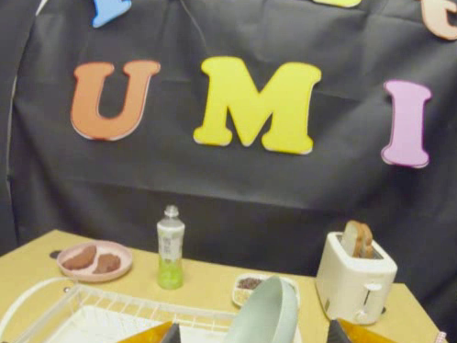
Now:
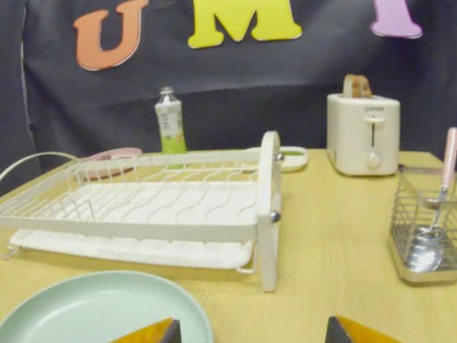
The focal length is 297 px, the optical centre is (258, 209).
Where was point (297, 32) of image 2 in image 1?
[308, 147]
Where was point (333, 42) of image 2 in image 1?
[340, 165]
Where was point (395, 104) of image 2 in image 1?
[393, 270]
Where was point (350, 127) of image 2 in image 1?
[348, 287]
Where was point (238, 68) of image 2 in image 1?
[239, 177]
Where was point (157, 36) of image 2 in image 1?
[162, 116]
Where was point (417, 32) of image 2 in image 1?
[423, 161]
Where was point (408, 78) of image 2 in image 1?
[400, 204]
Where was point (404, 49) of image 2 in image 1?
[405, 174]
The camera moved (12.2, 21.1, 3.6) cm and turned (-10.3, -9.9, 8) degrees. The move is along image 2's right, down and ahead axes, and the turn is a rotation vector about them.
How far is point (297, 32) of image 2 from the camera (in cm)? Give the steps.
In image 1: (308, 147)
Lens distortion: too large to triangulate
Depth by eye ≈ 68.4 cm
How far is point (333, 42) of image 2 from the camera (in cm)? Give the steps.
In image 1: (340, 165)
Lens distortion: too large to triangulate
Depth by eye ≈ 68.3 cm
